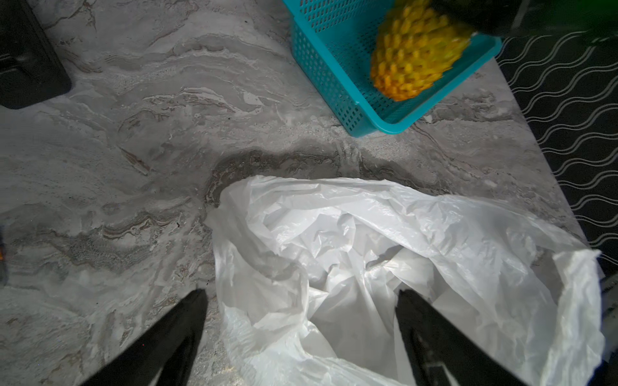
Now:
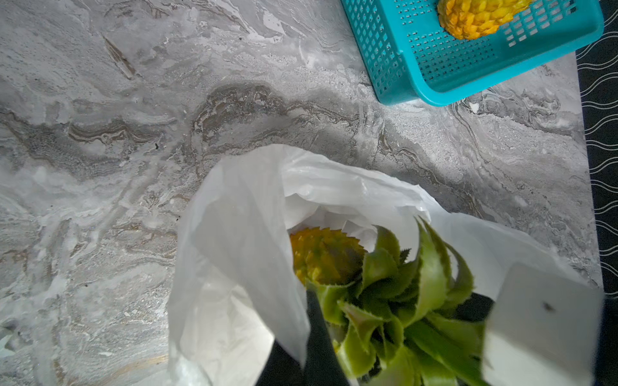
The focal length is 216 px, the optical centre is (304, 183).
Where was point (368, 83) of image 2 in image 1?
[338, 124]
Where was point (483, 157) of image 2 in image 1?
[448, 156]
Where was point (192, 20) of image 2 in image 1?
[188, 114]
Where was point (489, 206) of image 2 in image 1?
[466, 195]
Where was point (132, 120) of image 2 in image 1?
[154, 208]
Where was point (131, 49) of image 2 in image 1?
[143, 151]
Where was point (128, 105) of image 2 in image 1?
[148, 197]
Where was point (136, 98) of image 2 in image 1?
[154, 189]
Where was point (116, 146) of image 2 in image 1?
[144, 234]
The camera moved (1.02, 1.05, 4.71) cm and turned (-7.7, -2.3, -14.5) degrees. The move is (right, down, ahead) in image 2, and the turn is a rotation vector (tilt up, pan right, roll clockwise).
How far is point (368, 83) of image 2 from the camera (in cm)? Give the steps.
Match in image 1: (338, 124)
Lens distortion: small, but non-square pixels can throw off triangulation
Depth by eye ≈ 32.1 cm
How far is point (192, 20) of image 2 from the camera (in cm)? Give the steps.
Match in image 1: (188, 114)
Lens distortion: small, but non-square pixels can throw off triangulation
Depth by eye ≈ 26.3 cm
